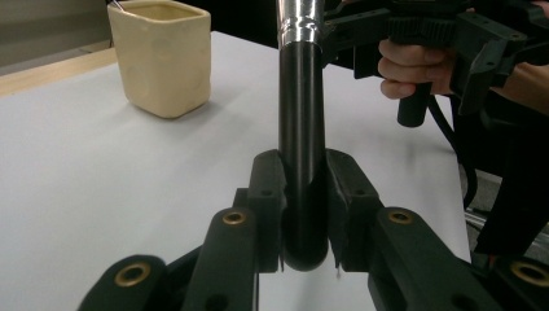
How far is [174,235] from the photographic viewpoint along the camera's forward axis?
20.9 cm

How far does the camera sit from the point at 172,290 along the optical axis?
0.061 metres

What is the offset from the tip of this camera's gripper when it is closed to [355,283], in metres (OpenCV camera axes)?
(0.048, 0.084, 0.087)

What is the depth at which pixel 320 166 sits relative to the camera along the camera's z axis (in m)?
0.090

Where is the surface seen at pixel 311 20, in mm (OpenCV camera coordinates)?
(12, -45, 94)

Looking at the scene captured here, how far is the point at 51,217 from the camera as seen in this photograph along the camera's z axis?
0.206 meters

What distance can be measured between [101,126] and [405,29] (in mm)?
302

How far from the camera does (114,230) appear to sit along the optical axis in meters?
0.205

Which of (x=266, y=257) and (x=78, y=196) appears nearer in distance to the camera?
(x=266, y=257)

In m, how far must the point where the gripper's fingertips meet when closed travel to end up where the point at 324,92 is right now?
0.360

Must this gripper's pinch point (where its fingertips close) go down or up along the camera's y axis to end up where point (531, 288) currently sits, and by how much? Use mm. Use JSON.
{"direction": "down", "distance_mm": 17}

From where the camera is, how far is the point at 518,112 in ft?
1.190

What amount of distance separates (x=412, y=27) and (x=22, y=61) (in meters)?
1.645

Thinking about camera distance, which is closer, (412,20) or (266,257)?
(266,257)

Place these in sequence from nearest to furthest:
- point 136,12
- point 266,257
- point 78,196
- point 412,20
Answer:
1. point 266,257
2. point 412,20
3. point 78,196
4. point 136,12

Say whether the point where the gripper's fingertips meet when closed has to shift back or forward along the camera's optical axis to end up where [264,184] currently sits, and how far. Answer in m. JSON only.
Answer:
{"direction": "back", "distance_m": 0.035}

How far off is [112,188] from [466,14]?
0.958 feet

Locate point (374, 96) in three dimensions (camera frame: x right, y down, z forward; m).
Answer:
(0.166, -0.099, 0.466)

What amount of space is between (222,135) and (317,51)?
23.7 centimetres

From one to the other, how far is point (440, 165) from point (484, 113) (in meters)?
0.119

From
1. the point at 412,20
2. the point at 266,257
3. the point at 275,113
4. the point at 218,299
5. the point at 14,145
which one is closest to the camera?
the point at 218,299

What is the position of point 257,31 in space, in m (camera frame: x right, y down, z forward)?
(-0.056, -0.385, 0.870)

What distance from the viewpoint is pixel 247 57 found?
0.519 metres

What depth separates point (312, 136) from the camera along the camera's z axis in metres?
0.088

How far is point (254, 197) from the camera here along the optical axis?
0.239 feet

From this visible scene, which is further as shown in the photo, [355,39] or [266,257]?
[355,39]

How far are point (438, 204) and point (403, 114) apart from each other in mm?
97
